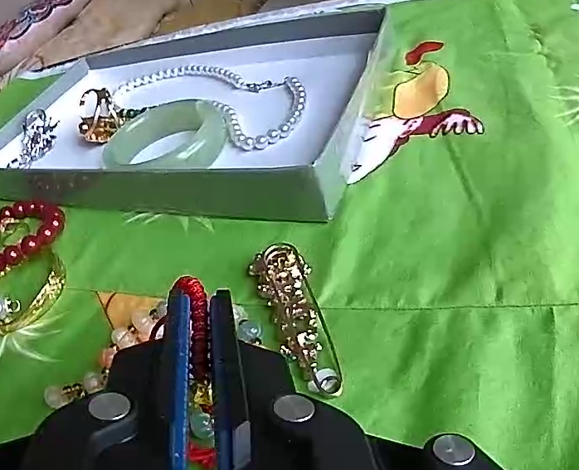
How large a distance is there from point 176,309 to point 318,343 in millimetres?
79

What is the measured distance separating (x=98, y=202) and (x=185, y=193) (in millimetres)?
71

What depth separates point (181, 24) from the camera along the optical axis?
0.995m

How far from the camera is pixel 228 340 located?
0.103 metres

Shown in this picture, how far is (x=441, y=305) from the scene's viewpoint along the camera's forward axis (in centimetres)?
17.7

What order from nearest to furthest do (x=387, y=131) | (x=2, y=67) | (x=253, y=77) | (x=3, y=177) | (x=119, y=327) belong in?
1. (x=119, y=327)
2. (x=387, y=131)
3. (x=3, y=177)
4. (x=253, y=77)
5. (x=2, y=67)

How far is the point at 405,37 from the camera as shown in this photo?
1.120 feet

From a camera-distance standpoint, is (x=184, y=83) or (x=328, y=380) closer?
(x=328, y=380)

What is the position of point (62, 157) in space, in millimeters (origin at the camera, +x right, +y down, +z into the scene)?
(-168, -56, 351)

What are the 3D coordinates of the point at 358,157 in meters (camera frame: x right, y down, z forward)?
(0.036, -0.038, 0.256)

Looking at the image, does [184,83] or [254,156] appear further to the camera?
[184,83]

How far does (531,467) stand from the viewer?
12.6 centimetres

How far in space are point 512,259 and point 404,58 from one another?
18.9cm

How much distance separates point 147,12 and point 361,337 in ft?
3.419

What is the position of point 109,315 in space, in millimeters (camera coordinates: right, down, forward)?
(-80, 38, 221)

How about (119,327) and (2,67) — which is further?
(2,67)

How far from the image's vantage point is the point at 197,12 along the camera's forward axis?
3.368ft

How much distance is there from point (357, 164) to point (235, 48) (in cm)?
17.9

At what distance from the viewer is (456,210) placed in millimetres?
210

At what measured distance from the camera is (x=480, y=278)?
0.180 m

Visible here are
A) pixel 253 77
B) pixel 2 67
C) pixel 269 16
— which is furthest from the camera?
pixel 2 67

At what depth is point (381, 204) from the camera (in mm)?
227
